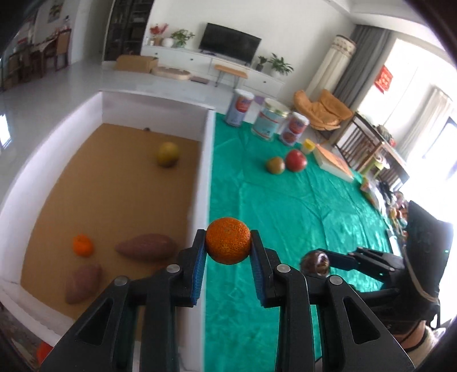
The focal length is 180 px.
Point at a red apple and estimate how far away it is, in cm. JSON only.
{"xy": [296, 160], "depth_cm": 47.9}
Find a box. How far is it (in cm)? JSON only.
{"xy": [135, 63], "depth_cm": 186.1}
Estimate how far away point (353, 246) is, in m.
0.401
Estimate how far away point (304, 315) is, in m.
0.048
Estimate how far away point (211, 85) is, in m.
2.253
